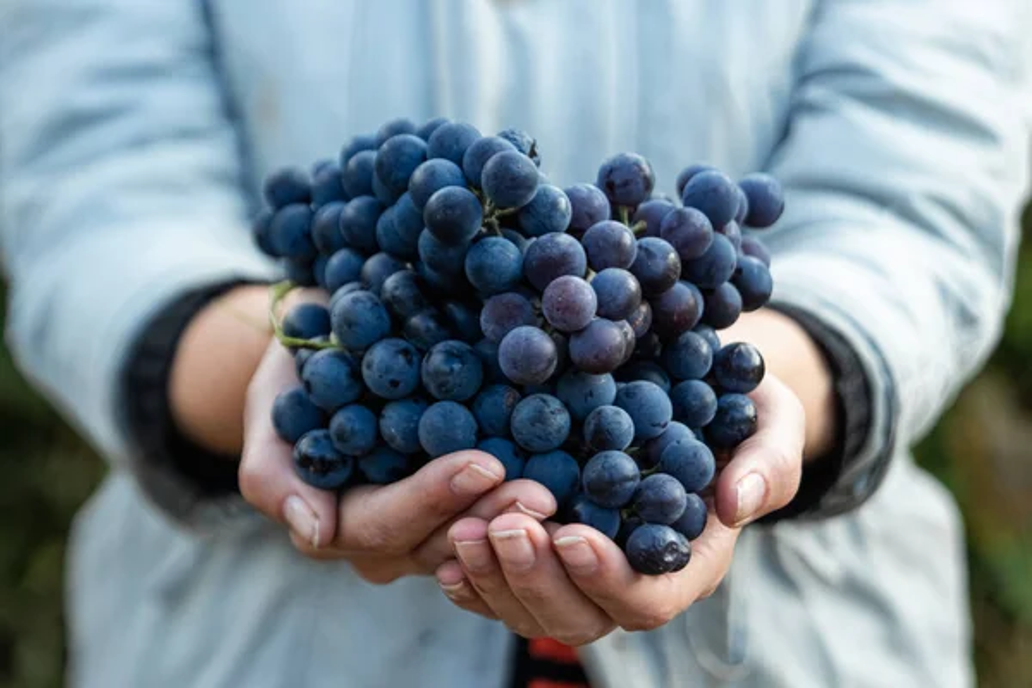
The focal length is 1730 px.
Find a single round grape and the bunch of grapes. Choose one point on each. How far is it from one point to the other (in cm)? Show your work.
Single round grape: pixel (451, 370), depth ≈ 52.0 cm
Bunch of grapes: pixel (523, 325), depth ≈ 52.0 cm
Difference in the image plane ≈ 2.6 cm
Depth difference = 52.0 − 52.0 = 0.0 cm
Total distance = √(difference in the image plane² + depth difference²) = √(2.6² + 0.0²) = 2.6 cm
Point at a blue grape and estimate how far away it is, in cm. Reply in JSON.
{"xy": [645, 408], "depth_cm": 52.3}
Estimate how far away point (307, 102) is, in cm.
71.9
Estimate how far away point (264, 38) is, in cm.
72.5
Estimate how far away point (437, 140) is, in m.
0.540
